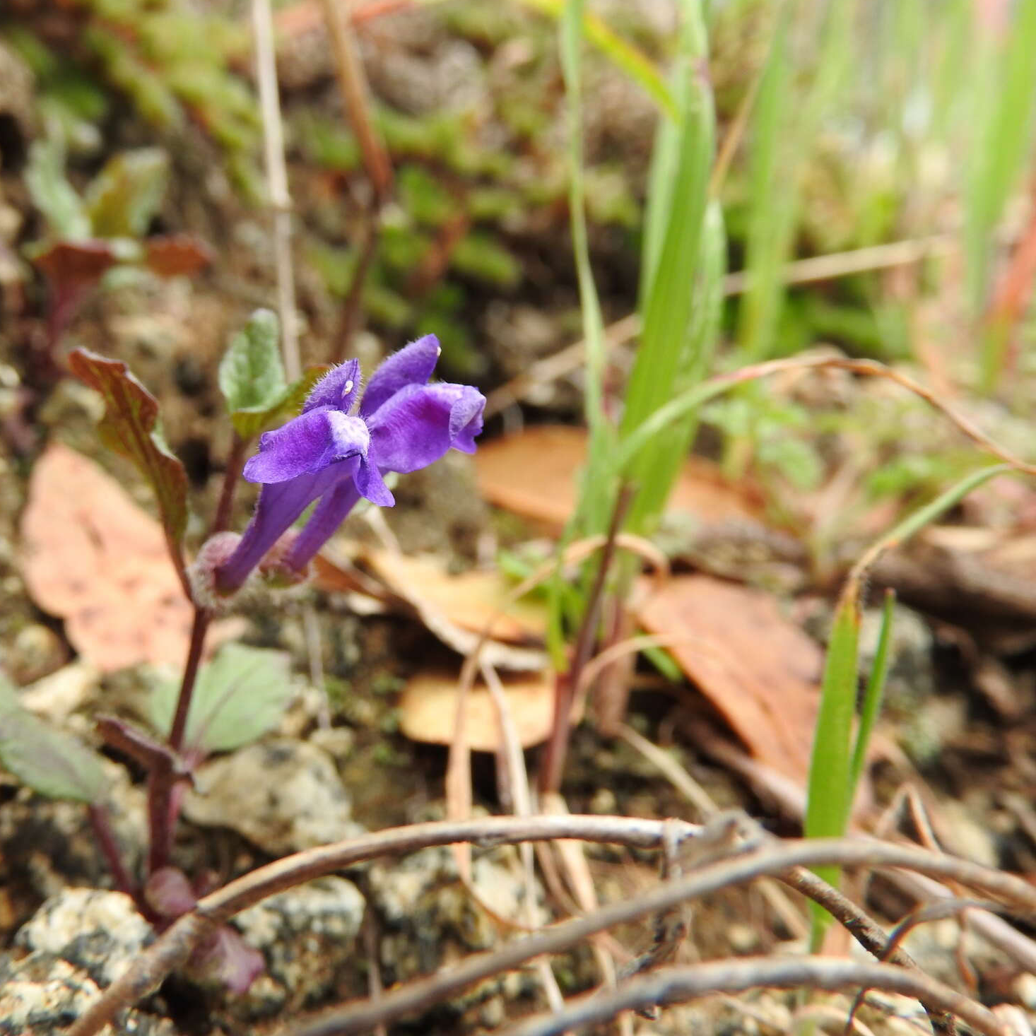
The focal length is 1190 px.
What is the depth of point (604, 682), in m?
0.133
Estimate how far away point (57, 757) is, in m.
0.100
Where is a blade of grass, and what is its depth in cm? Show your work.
Position in the image: (844, 685)
Endpoints: (813, 945), (965, 476)
Size in pixels = sqrt((965 - 813)**2 + (945 - 476)**2) = 493 px
Physical size ~ 4.2 cm
Distance from the camera = focal length * physical size / size in pixels = 1190 * 4.2 / 493 = 10.1 cm
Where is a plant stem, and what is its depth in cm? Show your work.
Position in the image: (581, 657)
Endpoints: (543, 790), (624, 483)
Size in pixels = sqrt((624 - 543)**2 + (790 - 483)**2) = 318 px
Physical size ~ 3.3 cm
Distance from the camera = focal length * physical size / size in pixels = 1190 * 3.3 / 318 = 12.3 cm
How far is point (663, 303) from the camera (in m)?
0.124
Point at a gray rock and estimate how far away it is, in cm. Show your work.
Position in the image: (275, 796)
Endpoints: (190, 791), (350, 806)
Size in pixels = sqrt((350 - 190)**2 + (806 - 791)**2) = 161 px
Physical size ~ 1.6 cm
Distance from the camera = focal length * physical size / size in pixels = 1190 * 1.6 / 161 = 11.8 cm
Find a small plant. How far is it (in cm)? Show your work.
Position in the image: (223, 570)
Endpoints: (102, 848), (345, 362)
Size in pixels = sqrt((345 - 102)**2 + (848 - 362)**2) = 543 px
Physical size ~ 4.3 cm
Distance from the camera = focal length * physical size / size in pixels = 1190 * 4.3 / 543 = 9.4 cm
